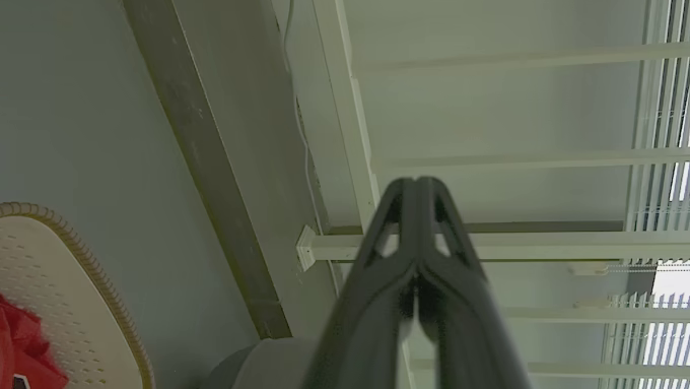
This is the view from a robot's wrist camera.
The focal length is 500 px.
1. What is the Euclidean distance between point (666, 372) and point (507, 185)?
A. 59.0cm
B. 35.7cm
A
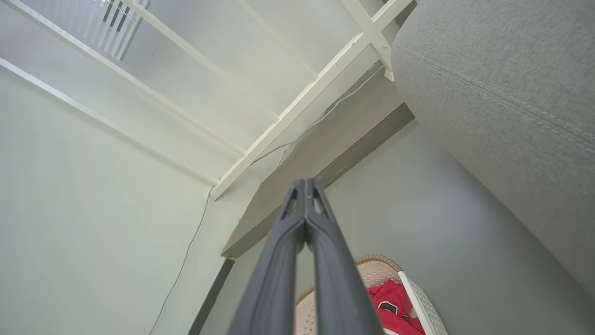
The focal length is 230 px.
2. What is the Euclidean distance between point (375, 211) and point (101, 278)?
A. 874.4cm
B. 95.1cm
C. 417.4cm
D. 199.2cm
B
